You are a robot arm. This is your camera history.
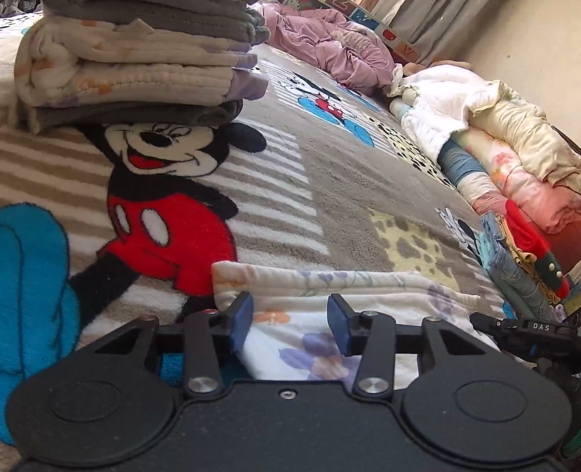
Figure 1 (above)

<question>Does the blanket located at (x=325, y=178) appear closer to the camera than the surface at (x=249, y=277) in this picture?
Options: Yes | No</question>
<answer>No</answer>
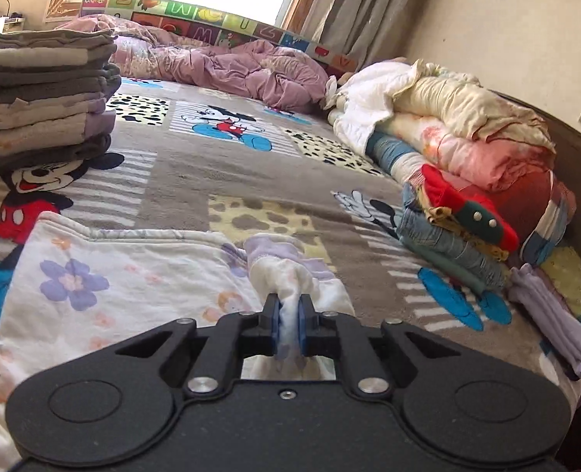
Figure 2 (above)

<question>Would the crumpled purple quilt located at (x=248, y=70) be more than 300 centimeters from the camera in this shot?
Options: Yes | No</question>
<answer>No</answer>
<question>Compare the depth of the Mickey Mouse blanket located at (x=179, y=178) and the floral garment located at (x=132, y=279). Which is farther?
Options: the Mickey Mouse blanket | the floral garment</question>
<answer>the Mickey Mouse blanket</answer>
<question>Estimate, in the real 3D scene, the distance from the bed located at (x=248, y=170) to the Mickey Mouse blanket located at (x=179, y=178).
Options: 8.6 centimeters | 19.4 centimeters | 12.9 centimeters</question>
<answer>12.9 centimeters</answer>
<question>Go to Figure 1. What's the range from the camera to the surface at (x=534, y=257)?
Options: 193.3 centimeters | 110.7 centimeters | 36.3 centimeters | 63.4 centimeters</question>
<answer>36.3 centimeters</answer>
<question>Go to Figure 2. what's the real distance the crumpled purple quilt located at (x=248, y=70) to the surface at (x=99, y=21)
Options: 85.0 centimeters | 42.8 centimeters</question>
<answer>85.0 centimeters</answer>
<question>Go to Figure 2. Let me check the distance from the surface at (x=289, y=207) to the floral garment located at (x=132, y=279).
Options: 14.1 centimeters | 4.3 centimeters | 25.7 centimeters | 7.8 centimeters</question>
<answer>25.7 centimeters</answer>
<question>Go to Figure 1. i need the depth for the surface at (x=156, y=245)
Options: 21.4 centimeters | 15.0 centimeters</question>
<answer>15.0 centimeters</answer>
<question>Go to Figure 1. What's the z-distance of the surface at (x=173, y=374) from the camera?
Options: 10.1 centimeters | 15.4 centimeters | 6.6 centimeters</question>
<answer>10.1 centimeters</answer>
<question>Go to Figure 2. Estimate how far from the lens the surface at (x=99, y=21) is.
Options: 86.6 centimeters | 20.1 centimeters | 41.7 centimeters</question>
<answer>86.6 centimeters</answer>
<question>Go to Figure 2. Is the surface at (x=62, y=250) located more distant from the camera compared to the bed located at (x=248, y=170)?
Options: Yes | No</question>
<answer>No</answer>
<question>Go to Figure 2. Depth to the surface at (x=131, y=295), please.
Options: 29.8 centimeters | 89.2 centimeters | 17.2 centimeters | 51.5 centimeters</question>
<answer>17.2 centimeters</answer>
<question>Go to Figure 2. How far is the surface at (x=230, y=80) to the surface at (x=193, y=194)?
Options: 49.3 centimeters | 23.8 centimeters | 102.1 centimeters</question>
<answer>102.1 centimeters</answer>
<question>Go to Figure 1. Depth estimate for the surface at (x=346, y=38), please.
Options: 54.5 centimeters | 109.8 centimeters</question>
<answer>109.8 centimeters</answer>
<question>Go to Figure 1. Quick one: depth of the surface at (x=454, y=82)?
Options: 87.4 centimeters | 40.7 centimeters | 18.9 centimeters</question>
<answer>87.4 centimeters</answer>
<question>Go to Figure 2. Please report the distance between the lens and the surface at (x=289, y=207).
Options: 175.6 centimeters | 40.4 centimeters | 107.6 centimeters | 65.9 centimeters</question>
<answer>40.4 centimeters</answer>
